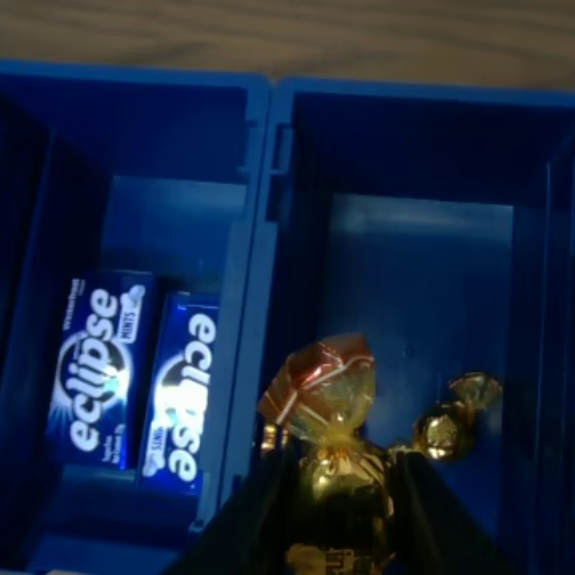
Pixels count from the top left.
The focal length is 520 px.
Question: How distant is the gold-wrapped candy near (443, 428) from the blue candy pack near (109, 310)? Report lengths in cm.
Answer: ~13.9 centimetres

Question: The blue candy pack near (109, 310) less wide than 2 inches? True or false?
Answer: true

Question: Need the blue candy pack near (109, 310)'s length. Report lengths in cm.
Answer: ~7.4 centimetres

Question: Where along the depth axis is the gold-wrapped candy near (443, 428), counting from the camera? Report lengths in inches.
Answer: ~8.0 inches

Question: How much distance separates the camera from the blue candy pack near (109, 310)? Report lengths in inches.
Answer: ~8.1 inches

